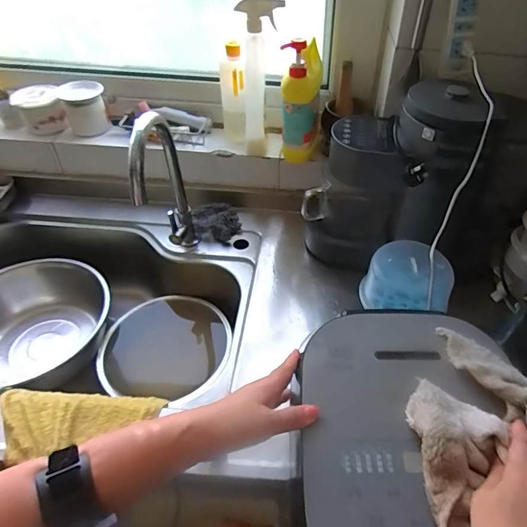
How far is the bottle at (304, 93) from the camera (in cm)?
84.1
